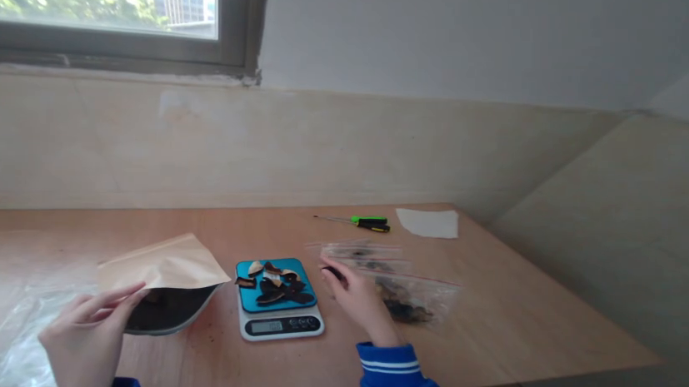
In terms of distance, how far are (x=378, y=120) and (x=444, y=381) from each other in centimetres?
61.1

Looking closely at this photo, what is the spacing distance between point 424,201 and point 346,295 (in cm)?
59.3

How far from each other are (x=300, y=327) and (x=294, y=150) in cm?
46.3

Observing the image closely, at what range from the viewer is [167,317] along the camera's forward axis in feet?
1.080

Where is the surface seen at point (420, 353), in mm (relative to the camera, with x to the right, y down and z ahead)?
(114, 335, 450)

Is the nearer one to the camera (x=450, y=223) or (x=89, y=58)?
(x=89, y=58)

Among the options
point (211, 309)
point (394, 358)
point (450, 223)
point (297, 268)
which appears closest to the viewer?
point (394, 358)

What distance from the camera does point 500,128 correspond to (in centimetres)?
81.6

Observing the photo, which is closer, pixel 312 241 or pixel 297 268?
pixel 297 268

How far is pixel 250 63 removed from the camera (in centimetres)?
45.3

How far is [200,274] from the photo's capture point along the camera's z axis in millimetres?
292

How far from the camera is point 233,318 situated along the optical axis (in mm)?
387

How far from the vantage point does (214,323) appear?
0.366 m

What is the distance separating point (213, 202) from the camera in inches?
24.27

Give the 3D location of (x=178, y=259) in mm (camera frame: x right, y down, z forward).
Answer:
(-231, 125, 322)

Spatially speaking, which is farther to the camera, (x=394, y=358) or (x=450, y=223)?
(x=450, y=223)

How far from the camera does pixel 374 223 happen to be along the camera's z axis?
728 mm

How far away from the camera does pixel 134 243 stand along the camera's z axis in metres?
0.439

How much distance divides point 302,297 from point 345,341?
0.107 m

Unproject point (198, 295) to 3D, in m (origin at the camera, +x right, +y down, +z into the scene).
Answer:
(-0.244, 0.237, 0.392)

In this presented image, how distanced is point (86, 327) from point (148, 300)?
0.497ft

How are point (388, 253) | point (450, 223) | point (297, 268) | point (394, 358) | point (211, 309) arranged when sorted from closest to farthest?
point (394, 358) → point (211, 309) → point (297, 268) → point (388, 253) → point (450, 223)

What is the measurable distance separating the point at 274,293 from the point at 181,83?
50.3 centimetres
